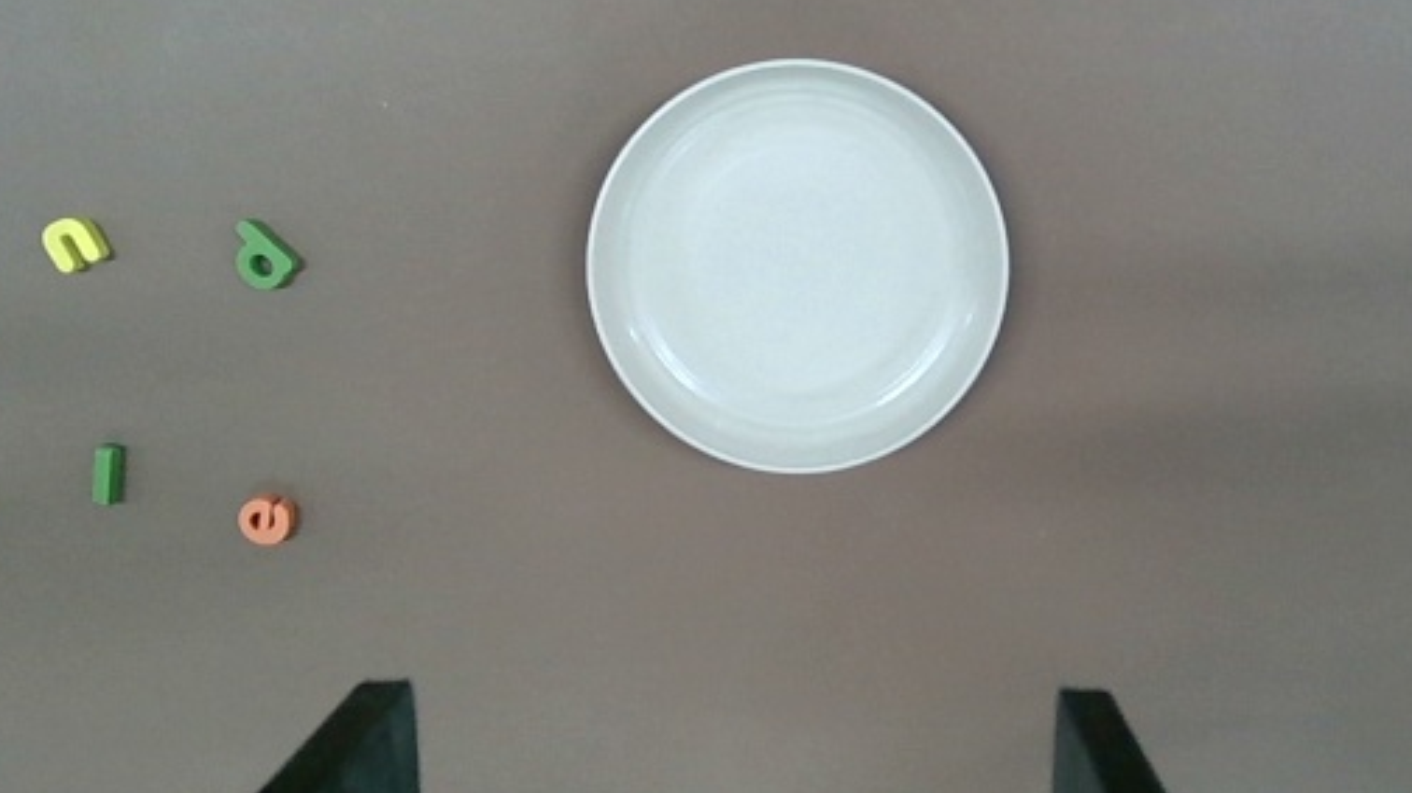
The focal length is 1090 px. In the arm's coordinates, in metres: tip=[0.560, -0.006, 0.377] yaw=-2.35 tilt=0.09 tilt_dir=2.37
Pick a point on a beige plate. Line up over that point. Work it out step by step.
Beige plate: at (797, 267)
Going straight down, the gripper lands at: (786, 282)
Offset right in the picture ≈ 0.006 m
Offset up in the picture ≈ 0.007 m
Picture right, in the arm's axes = (cos(yaw), sin(yaw)) = (cos(-2.35), sin(-2.35)) = (-0.703, -0.711)
Picture up, in the arm's axes = (-sin(yaw), cos(yaw)) = (0.711, -0.703)
Move = offset right × picture right + offset up × picture up = 0.006 × (-0.703, -0.711) + 0.007 × (0.711, -0.703) = (0.001, -0.009) m
New position = tip + move = (0.560, -0.006) + (0.001, -0.009) = (0.561, -0.015) m
Length of the move = √(0.001² + (-0.009)²) = 0.009 m
Lined up before moving (within 0.02 m)? 0.009 < 0.02, so yes
